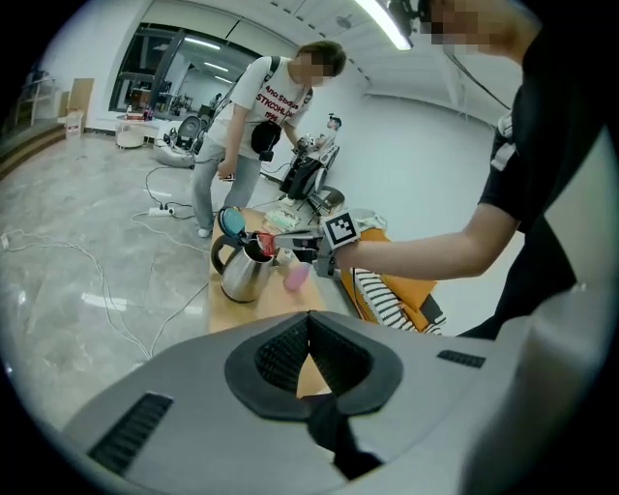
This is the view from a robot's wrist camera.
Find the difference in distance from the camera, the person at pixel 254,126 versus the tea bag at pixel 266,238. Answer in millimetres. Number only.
361

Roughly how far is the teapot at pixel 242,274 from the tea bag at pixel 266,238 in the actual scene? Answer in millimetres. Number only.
152

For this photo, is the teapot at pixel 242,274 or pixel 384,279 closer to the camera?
teapot at pixel 242,274

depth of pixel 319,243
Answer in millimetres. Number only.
305

